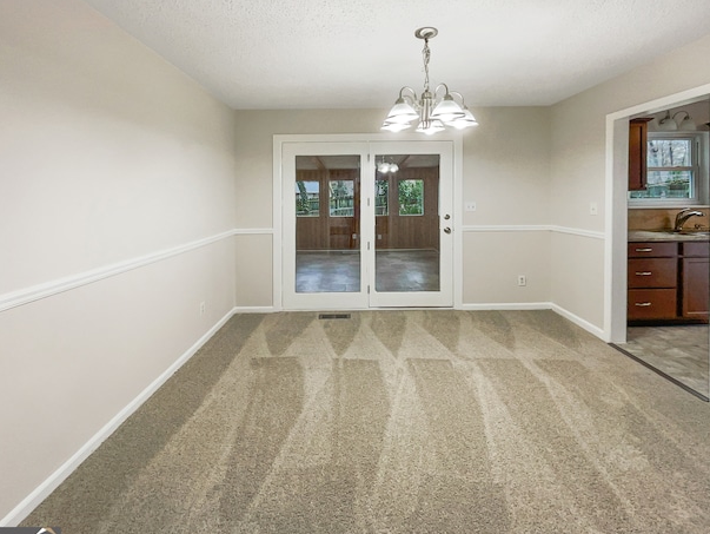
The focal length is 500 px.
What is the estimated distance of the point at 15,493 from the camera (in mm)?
1883

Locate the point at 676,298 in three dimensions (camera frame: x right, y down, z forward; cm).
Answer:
(306, 30, 475)

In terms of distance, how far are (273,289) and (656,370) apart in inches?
146

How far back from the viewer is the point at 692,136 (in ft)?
18.4

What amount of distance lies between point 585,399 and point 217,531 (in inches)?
89.6

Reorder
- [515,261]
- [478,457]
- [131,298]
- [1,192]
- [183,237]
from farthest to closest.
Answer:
[515,261] → [183,237] → [131,298] → [478,457] → [1,192]

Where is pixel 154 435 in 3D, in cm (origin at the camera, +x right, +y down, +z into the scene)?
(-106, 89, 261)

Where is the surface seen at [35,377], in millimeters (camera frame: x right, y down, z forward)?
(-1302, 451, 2018)

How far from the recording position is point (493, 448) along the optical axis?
243cm

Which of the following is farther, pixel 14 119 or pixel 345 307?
pixel 345 307

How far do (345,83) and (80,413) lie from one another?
3168 mm

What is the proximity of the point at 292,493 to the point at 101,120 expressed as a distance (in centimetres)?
205

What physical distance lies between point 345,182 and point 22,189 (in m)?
3.90

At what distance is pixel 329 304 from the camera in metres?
5.67

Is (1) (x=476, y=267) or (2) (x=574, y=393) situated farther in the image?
(1) (x=476, y=267)

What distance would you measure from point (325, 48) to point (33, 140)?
6.31 feet

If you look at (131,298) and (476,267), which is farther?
(476,267)

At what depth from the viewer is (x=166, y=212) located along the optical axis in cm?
347

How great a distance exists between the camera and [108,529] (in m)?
1.82

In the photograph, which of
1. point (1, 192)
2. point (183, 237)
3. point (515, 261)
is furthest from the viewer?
point (515, 261)

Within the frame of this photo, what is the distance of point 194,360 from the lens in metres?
3.89

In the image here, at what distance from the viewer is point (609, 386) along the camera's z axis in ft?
10.7

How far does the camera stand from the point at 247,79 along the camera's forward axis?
13.3ft
